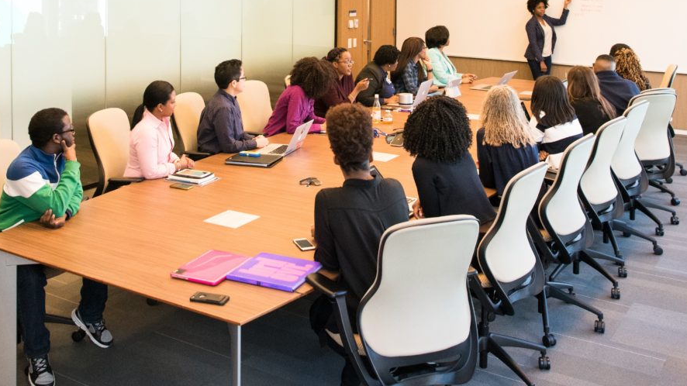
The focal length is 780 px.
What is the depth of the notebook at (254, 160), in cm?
490.2
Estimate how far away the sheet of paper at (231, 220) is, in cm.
378.1
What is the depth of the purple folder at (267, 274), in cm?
307.6
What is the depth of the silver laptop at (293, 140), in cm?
521.5
